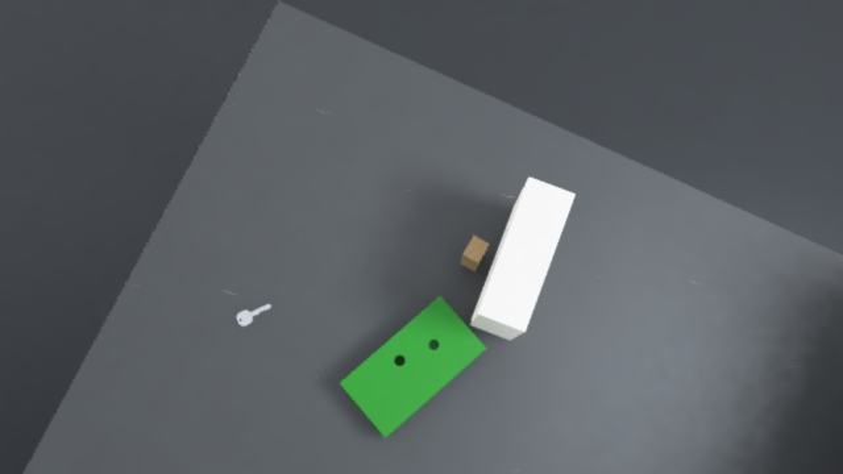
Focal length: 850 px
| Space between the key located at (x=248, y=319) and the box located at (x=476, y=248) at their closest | 10.6 inches |
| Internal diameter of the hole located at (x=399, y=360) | 0.6 inches |
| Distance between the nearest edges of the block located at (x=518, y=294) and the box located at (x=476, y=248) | 0.6 inches |
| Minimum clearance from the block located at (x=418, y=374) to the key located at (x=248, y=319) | 5.7 inches |
